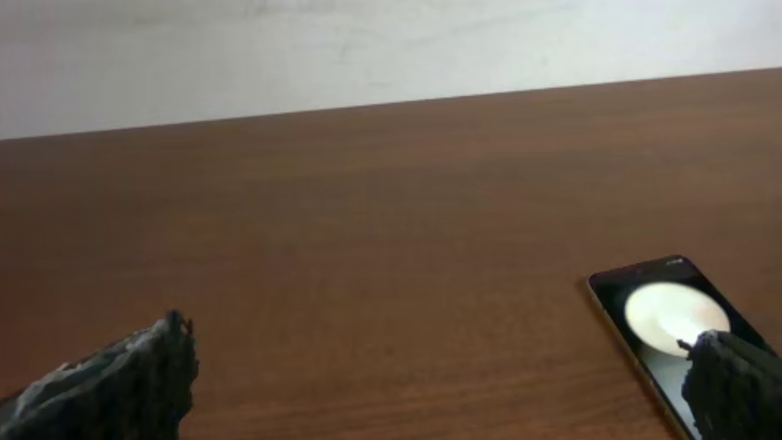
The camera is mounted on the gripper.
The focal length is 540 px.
### alignment move for the phone near (662, 366) (centimetres)? A rough figure will do. Write numbers in words.
Right: eleven centimetres, down: fifteen centimetres.

### Determine if the end effector, advanced 20 centimetres along its pointing direction, would still be short of the phone near (662, 366). True or false?
False.

